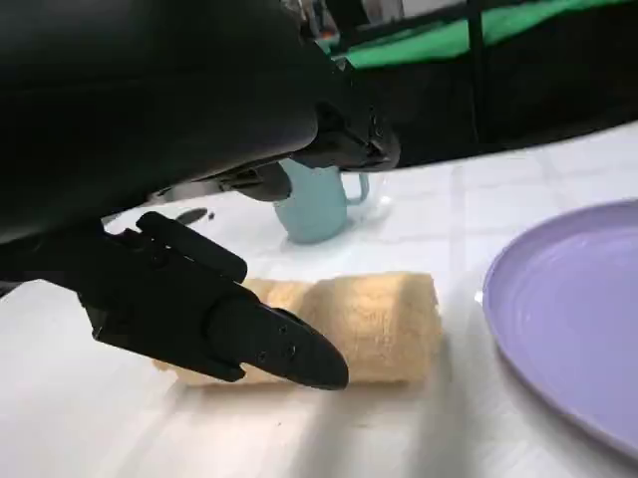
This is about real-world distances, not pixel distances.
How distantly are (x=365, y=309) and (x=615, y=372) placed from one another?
0.118m

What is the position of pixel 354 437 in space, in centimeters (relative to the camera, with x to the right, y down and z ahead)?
(1.5, 10.0, 19.8)

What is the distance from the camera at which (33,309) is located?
49.7 centimetres

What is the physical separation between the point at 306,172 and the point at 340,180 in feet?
0.156

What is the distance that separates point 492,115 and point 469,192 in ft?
1.427

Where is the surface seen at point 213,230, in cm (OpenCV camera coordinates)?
(-14.9, -1.4, 53.2)

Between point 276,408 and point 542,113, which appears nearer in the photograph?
point 276,408

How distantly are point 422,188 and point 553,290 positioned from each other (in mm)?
215

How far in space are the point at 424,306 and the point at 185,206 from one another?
0.577 metres

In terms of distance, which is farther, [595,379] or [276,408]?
[276,408]

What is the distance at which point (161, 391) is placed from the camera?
0.910ft

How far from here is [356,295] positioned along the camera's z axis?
195 millimetres

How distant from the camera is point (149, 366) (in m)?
0.307

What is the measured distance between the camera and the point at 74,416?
28.6 cm

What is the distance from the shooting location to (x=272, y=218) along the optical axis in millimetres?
497

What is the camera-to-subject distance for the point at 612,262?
0.789ft

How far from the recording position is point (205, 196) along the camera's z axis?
693mm

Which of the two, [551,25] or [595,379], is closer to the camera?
[595,379]

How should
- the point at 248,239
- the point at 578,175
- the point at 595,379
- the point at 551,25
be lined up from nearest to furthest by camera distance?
the point at 595,379 → the point at 578,175 → the point at 248,239 → the point at 551,25

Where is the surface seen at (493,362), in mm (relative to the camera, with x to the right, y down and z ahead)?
(91, 66, 209)

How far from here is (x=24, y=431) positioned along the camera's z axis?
0.288m

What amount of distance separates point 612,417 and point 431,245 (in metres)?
0.183

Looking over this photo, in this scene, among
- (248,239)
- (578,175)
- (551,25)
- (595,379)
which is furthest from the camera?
(551,25)
